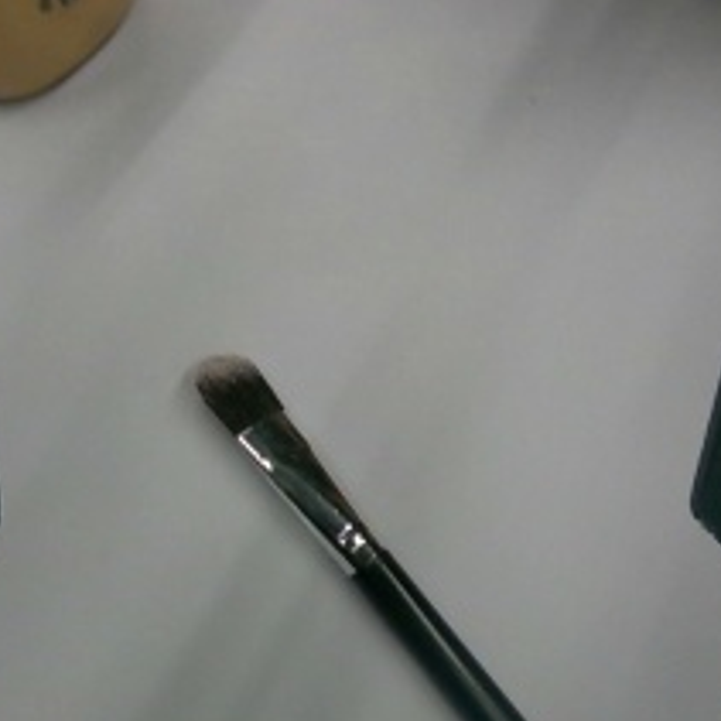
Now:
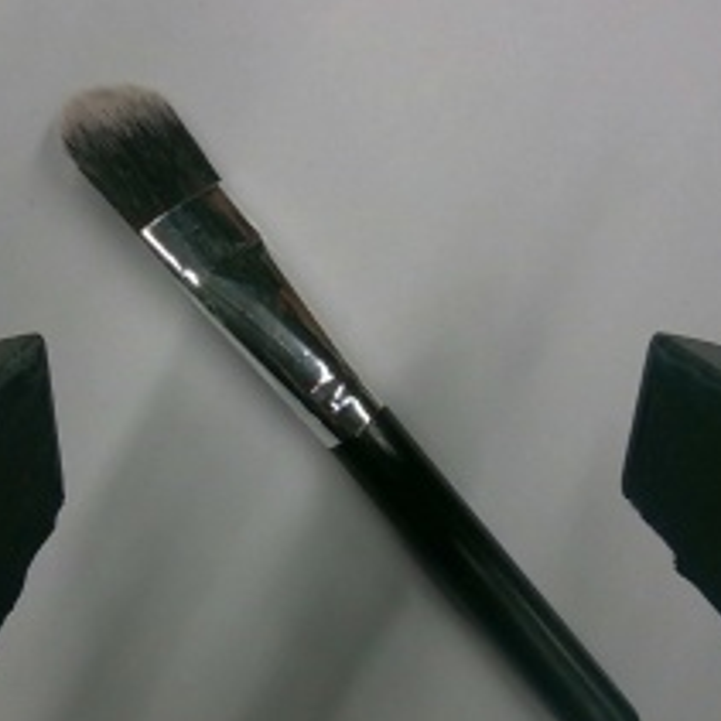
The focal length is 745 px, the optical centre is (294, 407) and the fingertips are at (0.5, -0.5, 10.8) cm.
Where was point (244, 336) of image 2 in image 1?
[297, 500]
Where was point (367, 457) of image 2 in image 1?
[375, 581]
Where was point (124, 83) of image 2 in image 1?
[231, 354]
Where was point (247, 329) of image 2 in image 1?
[300, 496]
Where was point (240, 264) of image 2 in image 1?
[295, 458]
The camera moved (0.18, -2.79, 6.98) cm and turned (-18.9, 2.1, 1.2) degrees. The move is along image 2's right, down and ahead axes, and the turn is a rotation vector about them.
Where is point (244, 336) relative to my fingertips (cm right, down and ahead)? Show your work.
Same point in image 1: (297, 500)
Lens distortion: small
Corrected for the turn = (297, 500) rotated by (18.9, -2.1, -1.2) degrees = (269, 252)
Shift in y = 252 - 336 = -84 px
Pixels from centre = 252 - 407 = -155 px
Depth = (focal length × move down - pixels from centre × move ahead) / shift = (745 × (-2.79) - (-155) × 6.98) / (-84) = (-2078.55 - (-1081.9)) / (-84) = -996.65 / (-84) = 11.9 cm
Right of the camera = (x - centre x) × depth / focal length = (244 - 294) × 11.9 / 745 = -0.8 cm
Down from the camera = (y - centre y) × depth / focal length = (336 - 407) × 11.9 / 745 = -1.1 cm
From the fingertips = (right, down, depth) - fingertips = (-0.8, -1.1, 11.9) - (0.5, -0.5, 10.8) = (-1.3, -0.6, 1.1) cm
Between the fingers? maybe
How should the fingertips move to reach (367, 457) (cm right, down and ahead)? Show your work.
Same point in image 1: (375, 581)
Lens distortion: small
Corrected for the turn = (375, 581) rotated by (18.9, -2.1, -1.2) degrees = (347, 330)
Shift in y = 330 - 457 = -127 px
Pixels from centre = 330 - 407 = -77 px
Depth = (focal length × move down - pixels from centre × move ahead) / shift = (745 × (-2.79) - (-77) × 6.98) / (-127) = (-2078.55 - (-537.46)) / (-127) = -1541.09 / (-127) = 12.1 cm
Right of the camera = (x - centre x) × depth / focal length = (367 - 294) × 12.1 / 745 = 1.2 cm
Down from the camera = (y - centre y) × depth / focal length = (457 - 407) × 12.1 / 745 = 0.8 cm
From the fingertips = (right, down, depth) - fingertips = (1.2, 0.8, 12.1) - (0.5, -0.5, 10.8) = (0.7, 1.3, 1.3) cm
Between the fingers? maybe
